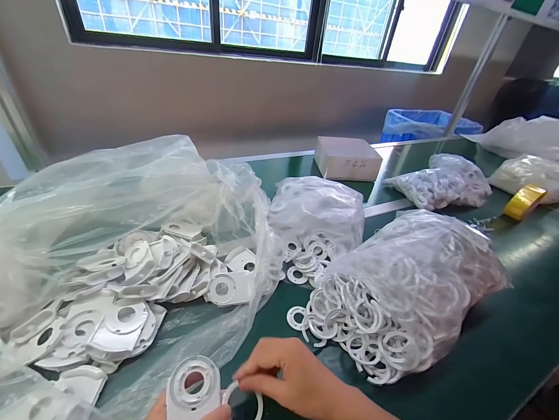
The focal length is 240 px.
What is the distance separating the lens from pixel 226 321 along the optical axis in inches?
16.31

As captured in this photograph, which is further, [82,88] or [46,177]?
[82,88]

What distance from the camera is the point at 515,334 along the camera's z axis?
1.504 ft

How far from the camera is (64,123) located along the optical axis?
54.80 inches

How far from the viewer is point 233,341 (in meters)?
0.395

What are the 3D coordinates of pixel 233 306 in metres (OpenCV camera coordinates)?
(-0.082, 0.173, 0.437)

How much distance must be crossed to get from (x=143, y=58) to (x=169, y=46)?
496mm

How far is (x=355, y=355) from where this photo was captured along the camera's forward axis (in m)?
0.379

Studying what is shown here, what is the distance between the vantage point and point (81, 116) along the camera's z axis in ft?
4.829

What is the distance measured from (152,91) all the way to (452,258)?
228.3 centimetres

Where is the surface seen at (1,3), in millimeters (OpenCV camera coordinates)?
(-1094, -814, 964)

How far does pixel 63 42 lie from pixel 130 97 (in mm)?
644

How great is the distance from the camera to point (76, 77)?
4.380 ft

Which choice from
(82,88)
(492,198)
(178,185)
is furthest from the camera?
(82,88)

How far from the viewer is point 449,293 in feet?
1.279

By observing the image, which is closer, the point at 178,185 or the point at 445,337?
the point at 445,337

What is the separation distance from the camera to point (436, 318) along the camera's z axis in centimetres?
36.6

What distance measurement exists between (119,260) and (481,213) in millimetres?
1033

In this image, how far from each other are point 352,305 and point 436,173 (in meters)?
0.649

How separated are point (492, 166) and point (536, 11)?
69.8cm

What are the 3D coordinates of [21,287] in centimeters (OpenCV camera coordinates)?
(-37.7, 11.3, 35.7)

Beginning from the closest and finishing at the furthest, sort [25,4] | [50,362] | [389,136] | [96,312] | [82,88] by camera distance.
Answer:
[50,362], [96,312], [25,4], [82,88], [389,136]

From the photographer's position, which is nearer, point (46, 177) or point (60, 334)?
point (60, 334)
